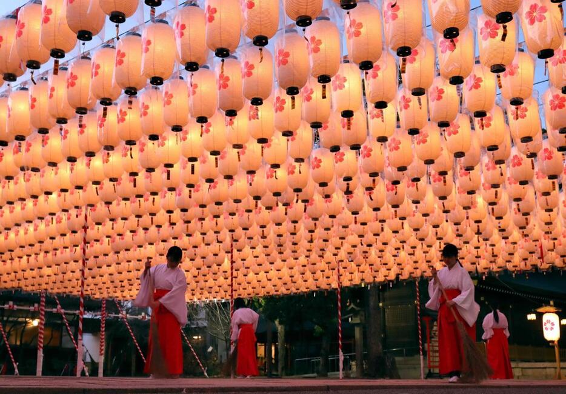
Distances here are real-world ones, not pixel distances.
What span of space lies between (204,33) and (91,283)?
1484 cm

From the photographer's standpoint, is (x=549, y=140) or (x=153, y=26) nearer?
(x=153, y=26)

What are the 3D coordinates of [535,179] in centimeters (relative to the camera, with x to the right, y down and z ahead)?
(506, -35, 1305)

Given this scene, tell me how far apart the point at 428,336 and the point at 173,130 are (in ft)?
35.5

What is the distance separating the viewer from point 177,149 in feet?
36.3

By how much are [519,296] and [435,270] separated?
18.3 meters

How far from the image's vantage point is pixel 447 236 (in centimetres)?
1659

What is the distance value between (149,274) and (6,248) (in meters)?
11.4

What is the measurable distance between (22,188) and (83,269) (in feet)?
8.85

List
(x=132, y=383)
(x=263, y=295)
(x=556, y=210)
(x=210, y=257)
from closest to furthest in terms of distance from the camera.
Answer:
(x=132, y=383), (x=556, y=210), (x=210, y=257), (x=263, y=295)

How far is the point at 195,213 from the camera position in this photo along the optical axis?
14711 mm

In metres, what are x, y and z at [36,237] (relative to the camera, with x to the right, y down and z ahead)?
(-6.42, 1.06, 16.94)

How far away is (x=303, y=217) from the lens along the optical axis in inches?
609

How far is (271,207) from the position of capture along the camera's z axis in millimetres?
13641

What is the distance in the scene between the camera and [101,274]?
20.0 m

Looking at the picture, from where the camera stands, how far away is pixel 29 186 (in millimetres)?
13070

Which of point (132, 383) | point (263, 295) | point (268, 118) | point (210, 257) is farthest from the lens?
point (263, 295)

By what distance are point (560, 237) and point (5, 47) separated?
44.6ft

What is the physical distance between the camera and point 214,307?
31938 mm

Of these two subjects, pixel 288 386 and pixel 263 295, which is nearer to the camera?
pixel 288 386

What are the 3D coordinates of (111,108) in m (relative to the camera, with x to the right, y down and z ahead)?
(-2.76, -1.42, 10.45)

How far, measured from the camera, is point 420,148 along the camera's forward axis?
10.7m
